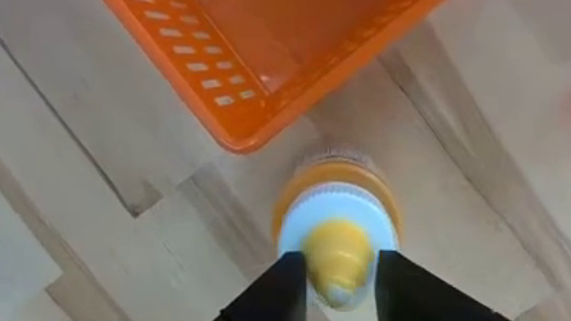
Depth to the point at <43, 58>, please. Use mm.

218

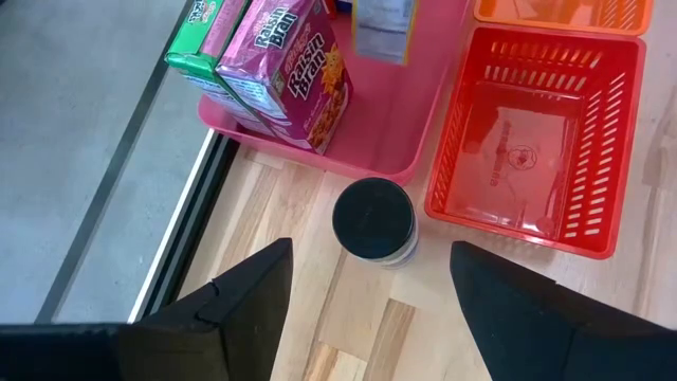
Depth to the point at <444, 196>, please. Use mm.

277

